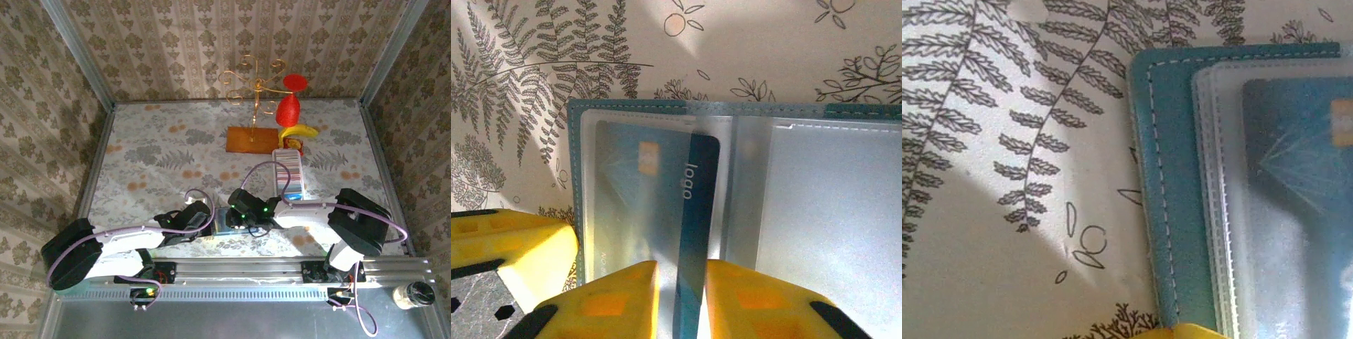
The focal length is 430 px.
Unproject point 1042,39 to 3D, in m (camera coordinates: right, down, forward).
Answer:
(-0.016, -0.025, 0.087)

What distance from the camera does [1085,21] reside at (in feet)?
0.294

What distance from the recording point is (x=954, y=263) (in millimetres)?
81

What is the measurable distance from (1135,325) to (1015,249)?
0.031m

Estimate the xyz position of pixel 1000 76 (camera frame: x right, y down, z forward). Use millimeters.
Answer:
(-24, -17, 84)

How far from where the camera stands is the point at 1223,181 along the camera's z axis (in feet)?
0.296

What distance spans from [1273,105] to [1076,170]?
0.148 ft

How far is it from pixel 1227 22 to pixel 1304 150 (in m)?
0.035

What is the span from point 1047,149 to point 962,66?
0.83 inches

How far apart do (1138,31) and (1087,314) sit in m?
0.061

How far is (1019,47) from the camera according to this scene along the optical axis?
8.5 centimetres

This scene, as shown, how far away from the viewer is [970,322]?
0.082m

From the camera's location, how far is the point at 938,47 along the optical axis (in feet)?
0.263

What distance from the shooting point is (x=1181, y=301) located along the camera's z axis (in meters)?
0.092

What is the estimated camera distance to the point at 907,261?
7.8cm

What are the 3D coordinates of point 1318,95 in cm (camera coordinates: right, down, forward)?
(4.4, -1.7, 9.7)

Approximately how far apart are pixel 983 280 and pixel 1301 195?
0.070m

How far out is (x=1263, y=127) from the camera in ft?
0.304
